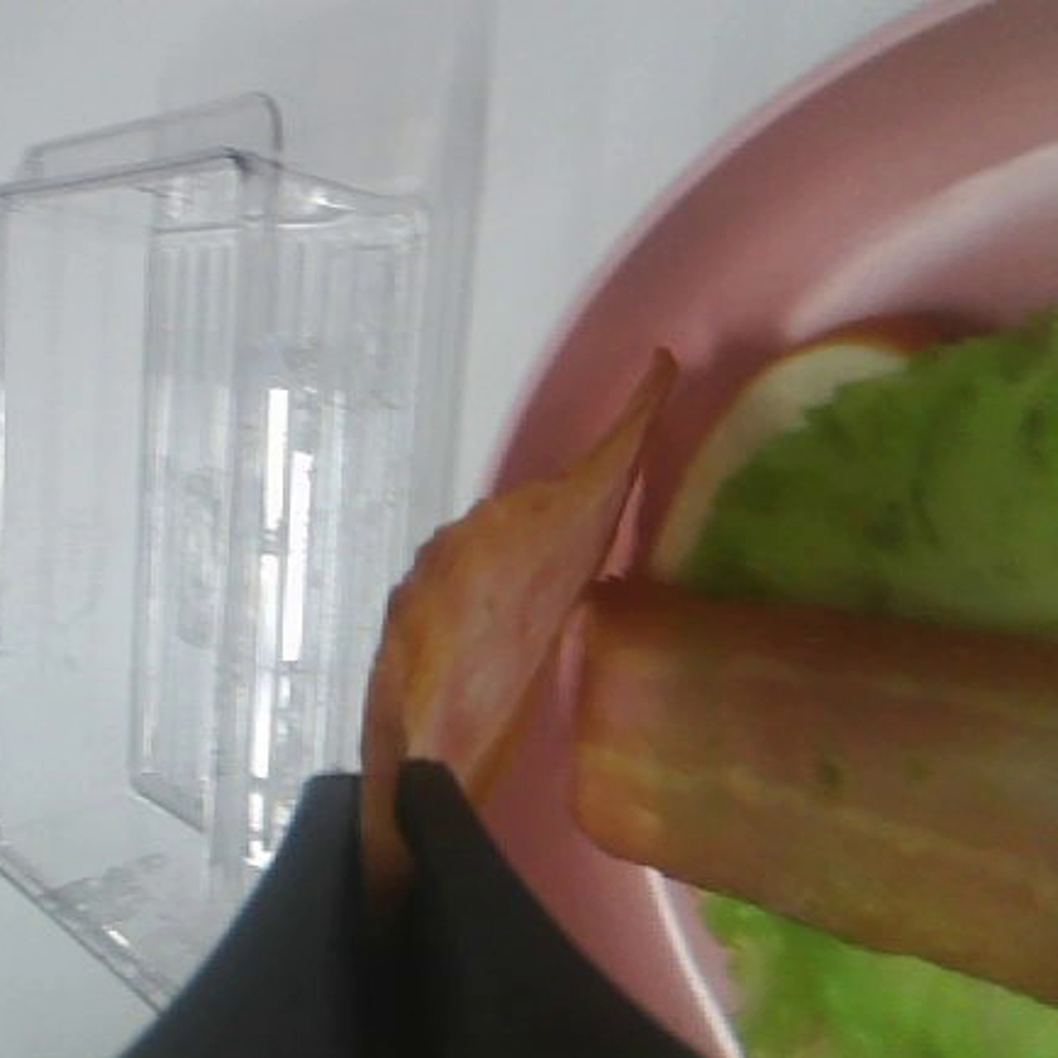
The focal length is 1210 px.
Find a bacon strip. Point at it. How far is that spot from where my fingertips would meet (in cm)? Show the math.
Where the fingertips would meet: pixel (357, 855), depth ≈ 12.0 cm
Bacon strip: pixel (910, 786), depth ≈ 15.6 cm
Ahead = object depth − fingertip depth = 15.6 − 12.0 = 3.6 cm
Right of the fingertips ≈ 7.0 cm
Down from the fingertips ≈ 0.0 cm
Straight-line distance = √(ahead² + right² + down²) = √(3.6² + 7.0² + 0.0²) = 7.9 cm
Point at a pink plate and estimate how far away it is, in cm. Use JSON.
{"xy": [944, 171], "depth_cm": 16.7}
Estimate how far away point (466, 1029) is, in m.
0.075
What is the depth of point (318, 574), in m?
0.297
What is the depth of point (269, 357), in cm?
27.5
